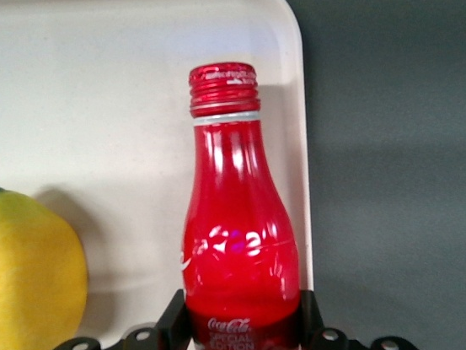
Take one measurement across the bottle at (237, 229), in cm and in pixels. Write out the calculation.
Physical span ≈ 4.4 cm
Opposite edges: (184, 233), (291, 226)
Apparent span = √((291 - 184)² + (233 - 226)²) = 107 px
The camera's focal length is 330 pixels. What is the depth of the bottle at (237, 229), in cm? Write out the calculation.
Depth = focal length × physical span / apparent span = 330 × 4.4 / 107 = 13.6 cm
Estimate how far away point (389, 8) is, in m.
0.161
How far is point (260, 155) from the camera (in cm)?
13.1
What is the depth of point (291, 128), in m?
0.166
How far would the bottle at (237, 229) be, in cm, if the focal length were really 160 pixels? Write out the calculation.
Depth = focal length × physical span / apparent span = 160 × 4.4 / 107 = 6.6 cm
